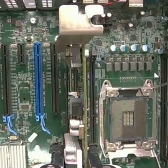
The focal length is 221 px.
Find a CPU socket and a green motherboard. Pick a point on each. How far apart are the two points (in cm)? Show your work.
CPU socket: pixel (128, 116), depth ≈ 29.0 cm
Green motherboard: pixel (22, 98), depth ≈ 28.5 cm
Difference in the image plane ≈ 14.0 cm
Depth difference = 29.0 − 28.5 = 0.5 cm
Distance = √(difference in the image plane² + depth difference²) = √(14.0² + 0.5²) = 14.0 cm
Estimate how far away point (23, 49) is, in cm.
27.2
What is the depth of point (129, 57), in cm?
28.5
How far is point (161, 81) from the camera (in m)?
0.290
